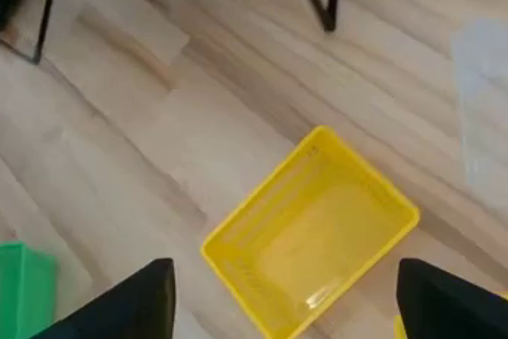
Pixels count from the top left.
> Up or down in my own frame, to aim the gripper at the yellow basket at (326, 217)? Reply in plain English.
In the tool frame, pointing straight at the yellow basket at (326, 217) requires the gripper to move down.
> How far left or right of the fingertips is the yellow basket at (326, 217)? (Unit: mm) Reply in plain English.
Relative to the jaws, the side-to-side position of the yellow basket at (326, 217) is 62 mm right.
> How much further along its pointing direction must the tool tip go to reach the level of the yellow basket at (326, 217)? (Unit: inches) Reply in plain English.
In the gripper's forward direction, the gap from the tips to the yellow basket at (326, 217) measures 12.1 in.
